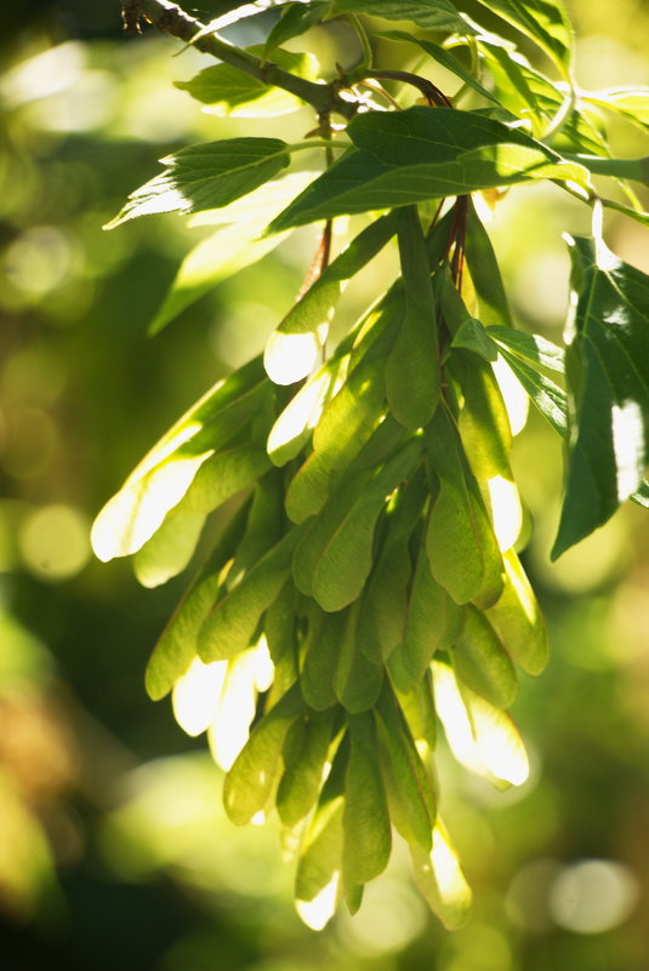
Can you tell how far the green leaf near [423, 164] is from the camera (mm)? Answer: Maybe 261mm.
Is the separation between the seed pod near [364, 807] and the camera under 400mm? Return a boolean. Answer: true
Give me the depth of pixel [288, 563]. Report lengths in mm. Answer: It's roughly 298mm from the lens.
Less than 200mm between the lens and pixel [348, 452]? Return a boolean. Answer: false
i need the depth for pixel [473, 544]
Report lengths in mm. Answer: That's 276mm.
What's the distance to pixel [380, 784] from the camera position (mm)? Answer: The camera is 299mm from pixel [380, 784].
